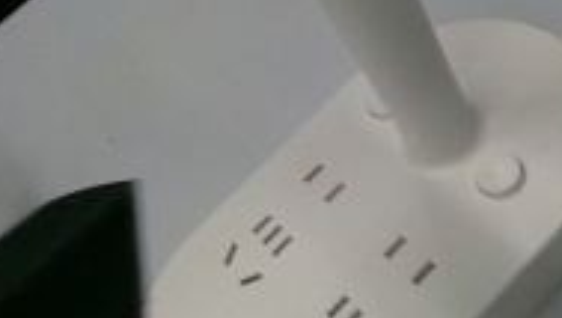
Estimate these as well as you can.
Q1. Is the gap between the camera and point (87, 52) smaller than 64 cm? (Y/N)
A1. Y.

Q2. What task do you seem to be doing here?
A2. You seem to be approaching a white power strip, perhaps to plug something in or press a button.

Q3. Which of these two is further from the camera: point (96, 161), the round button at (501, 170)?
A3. point (96, 161)

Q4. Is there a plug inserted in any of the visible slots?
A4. No, all the visible slots are empty.

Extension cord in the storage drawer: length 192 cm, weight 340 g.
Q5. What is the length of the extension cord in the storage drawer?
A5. 192 cm

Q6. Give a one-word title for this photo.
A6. Outlets

